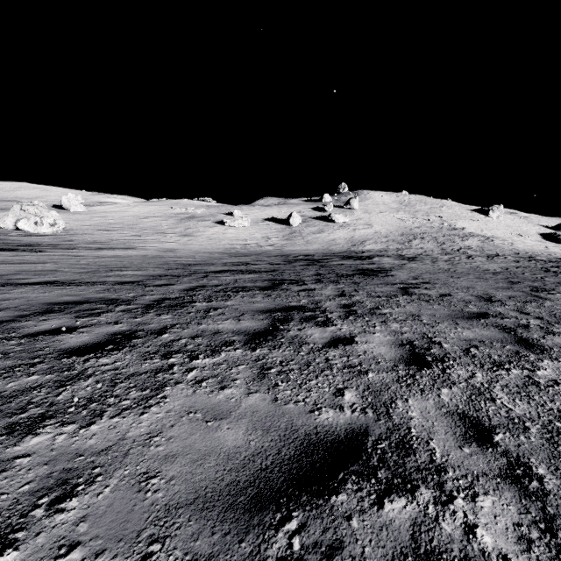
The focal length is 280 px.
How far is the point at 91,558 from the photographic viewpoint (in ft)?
4.17

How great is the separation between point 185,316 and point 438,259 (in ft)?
75.8

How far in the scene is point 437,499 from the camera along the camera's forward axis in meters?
1.66

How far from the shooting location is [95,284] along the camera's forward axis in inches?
304

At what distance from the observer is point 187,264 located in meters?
14.0

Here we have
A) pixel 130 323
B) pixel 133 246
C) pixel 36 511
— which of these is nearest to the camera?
pixel 36 511

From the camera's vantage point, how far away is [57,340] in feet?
12.2

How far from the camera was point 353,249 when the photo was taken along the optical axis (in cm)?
3120

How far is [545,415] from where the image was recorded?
255cm

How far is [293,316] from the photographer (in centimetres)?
535

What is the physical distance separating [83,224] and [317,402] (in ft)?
127

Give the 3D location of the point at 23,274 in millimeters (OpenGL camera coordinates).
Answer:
(-8011, 177, -8734)

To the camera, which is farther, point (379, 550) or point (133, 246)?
point (133, 246)

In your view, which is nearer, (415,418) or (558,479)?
(558,479)

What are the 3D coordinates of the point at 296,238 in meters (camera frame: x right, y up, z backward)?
(2.14, 5.49, -37.00)

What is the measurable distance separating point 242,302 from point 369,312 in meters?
2.77

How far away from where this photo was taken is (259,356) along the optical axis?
3.51 meters

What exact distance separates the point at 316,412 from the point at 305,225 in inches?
1670

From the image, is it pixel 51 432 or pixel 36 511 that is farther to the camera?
pixel 51 432

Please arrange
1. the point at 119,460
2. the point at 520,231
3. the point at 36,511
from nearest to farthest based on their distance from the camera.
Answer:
the point at 36,511 < the point at 119,460 < the point at 520,231

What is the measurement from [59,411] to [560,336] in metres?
7.18

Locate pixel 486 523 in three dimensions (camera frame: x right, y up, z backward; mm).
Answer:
(1121, -1326, -1529)

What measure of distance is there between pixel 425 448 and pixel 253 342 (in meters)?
2.42
